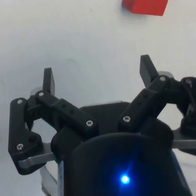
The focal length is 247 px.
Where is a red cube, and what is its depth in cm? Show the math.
Position in the image: (146, 6)
Edge pixels: (125, 7), (165, 7)
Apparent span = 165 − 125 = 40 px
Actual span ≈ 5.7 cm
Distance from the camera = focal length × actual span ÷ apparent span = 247 × 5.7 ÷ 40 = 35.2 cm
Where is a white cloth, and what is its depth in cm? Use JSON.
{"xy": [8, 41], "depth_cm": 40.8}
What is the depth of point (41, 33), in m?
0.408
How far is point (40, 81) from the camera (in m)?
0.459
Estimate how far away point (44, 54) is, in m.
0.430
